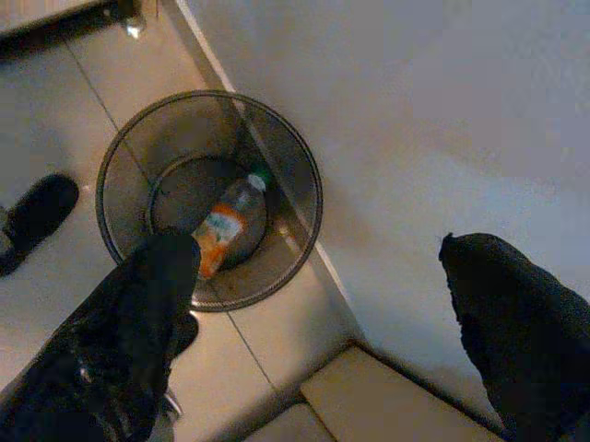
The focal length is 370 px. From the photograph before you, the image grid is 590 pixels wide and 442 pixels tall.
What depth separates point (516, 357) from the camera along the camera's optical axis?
0.231 feet

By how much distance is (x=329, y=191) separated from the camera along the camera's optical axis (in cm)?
46.6

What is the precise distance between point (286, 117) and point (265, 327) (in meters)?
0.385

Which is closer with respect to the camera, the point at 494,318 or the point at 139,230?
the point at 494,318

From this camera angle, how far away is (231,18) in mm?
451

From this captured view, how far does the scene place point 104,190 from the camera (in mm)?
422

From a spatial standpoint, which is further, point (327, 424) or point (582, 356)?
point (327, 424)

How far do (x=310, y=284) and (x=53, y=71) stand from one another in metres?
0.545

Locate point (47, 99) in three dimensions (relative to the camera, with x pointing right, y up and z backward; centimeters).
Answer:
(-38.6, 18.2, -57.3)

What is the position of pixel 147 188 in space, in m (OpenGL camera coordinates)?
(-0.243, 0.046, -0.607)

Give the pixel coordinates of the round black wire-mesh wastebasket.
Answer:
(300, 176)

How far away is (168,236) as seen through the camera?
0.089 m

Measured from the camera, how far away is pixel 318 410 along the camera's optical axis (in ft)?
2.072

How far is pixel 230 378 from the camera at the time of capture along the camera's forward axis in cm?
65.4

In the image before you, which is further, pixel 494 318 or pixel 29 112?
pixel 29 112

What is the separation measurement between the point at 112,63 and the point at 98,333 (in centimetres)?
65.7

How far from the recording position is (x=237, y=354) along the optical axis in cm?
65.5

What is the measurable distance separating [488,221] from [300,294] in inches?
17.95
